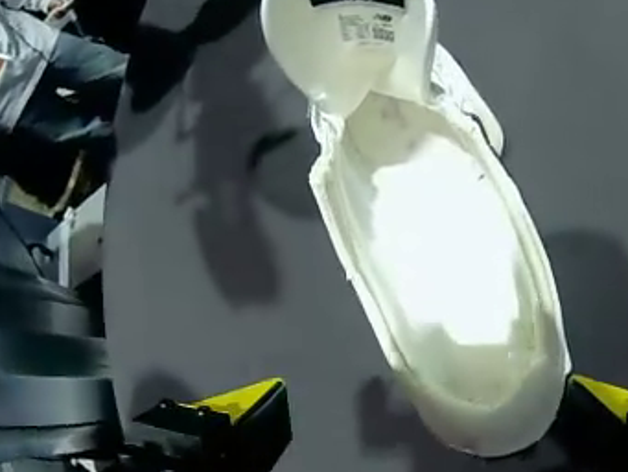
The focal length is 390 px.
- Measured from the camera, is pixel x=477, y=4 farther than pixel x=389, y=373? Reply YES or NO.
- YES
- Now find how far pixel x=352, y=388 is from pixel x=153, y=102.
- 40.1 cm
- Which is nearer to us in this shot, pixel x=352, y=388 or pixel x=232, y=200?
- Pixel x=352, y=388
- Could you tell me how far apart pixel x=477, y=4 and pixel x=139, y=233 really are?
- 38.6 cm
